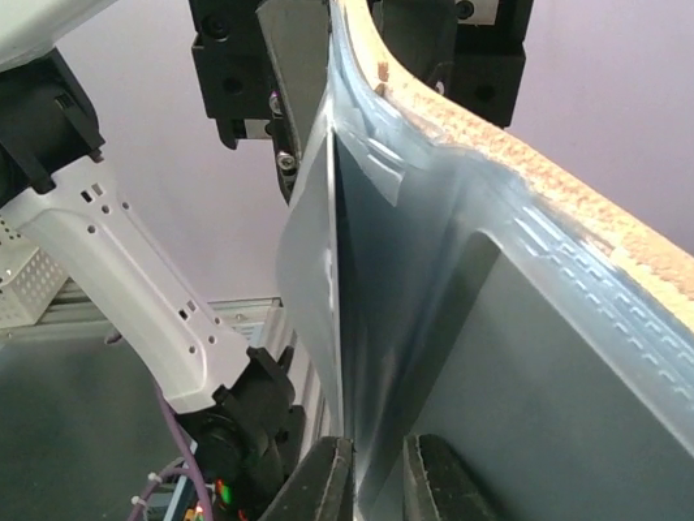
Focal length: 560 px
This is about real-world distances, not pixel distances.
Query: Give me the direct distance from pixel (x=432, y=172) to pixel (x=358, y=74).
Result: 0.02 m
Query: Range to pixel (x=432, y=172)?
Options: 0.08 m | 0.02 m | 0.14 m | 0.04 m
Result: 0.08 m
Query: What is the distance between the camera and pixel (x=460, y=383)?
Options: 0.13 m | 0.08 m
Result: 0.08 m
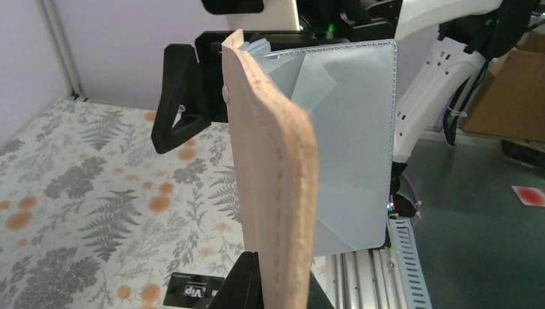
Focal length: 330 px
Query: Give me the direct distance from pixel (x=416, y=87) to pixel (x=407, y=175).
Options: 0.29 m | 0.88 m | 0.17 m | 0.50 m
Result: 0.29 m
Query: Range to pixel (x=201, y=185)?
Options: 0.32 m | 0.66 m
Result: 0.66 m
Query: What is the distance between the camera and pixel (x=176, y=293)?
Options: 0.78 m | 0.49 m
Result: 0.49 m
